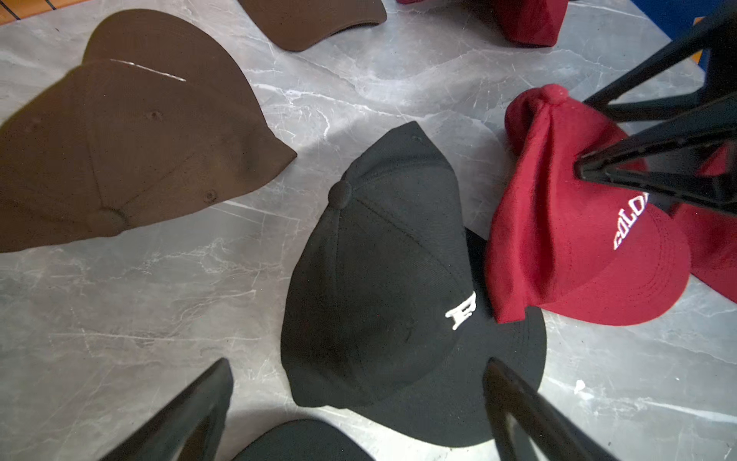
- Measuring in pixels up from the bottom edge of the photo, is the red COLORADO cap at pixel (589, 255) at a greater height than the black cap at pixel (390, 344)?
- Yes
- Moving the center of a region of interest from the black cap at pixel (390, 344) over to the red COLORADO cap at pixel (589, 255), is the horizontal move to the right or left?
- Right
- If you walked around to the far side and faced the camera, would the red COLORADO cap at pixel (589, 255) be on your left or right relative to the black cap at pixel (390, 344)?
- Left
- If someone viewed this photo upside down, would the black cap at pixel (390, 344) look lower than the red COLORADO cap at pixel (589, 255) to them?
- No
